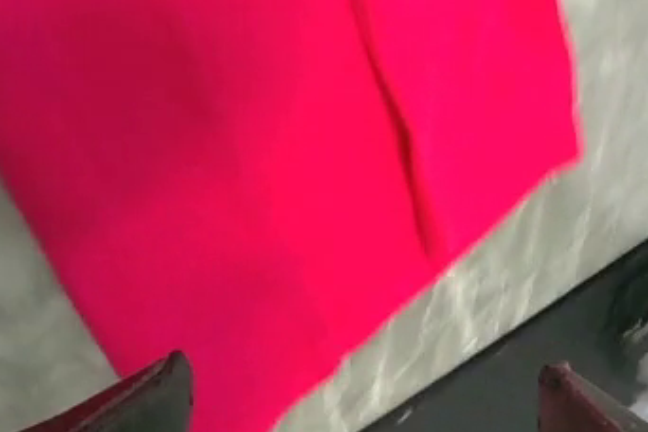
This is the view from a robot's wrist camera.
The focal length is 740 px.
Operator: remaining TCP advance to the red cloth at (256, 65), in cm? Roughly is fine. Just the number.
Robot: 14
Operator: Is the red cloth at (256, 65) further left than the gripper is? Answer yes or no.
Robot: yes
